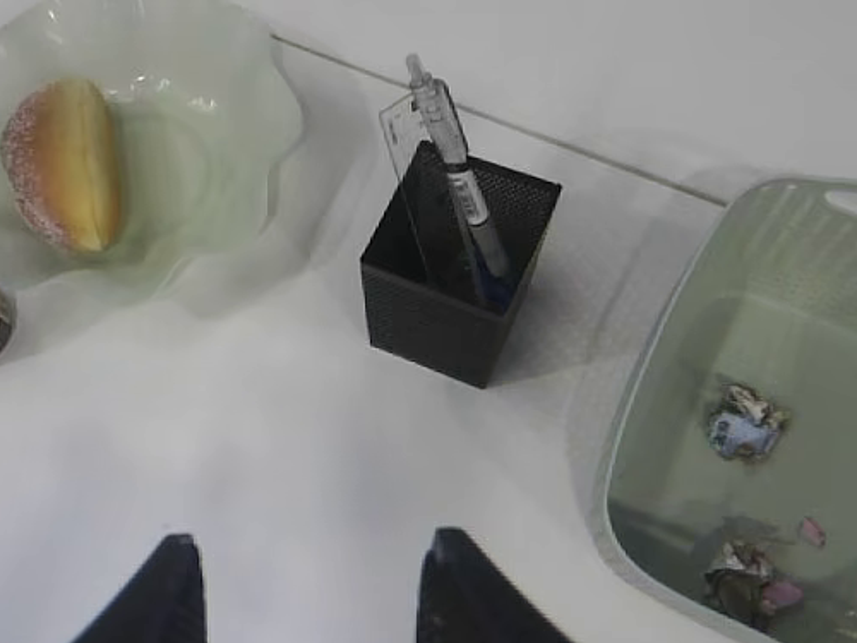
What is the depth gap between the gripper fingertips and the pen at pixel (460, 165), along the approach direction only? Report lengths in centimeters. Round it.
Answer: Roughly 30 cm ahead of the tips.
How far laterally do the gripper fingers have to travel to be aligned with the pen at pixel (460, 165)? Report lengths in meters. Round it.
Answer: 0.08 m to the right, more or less.
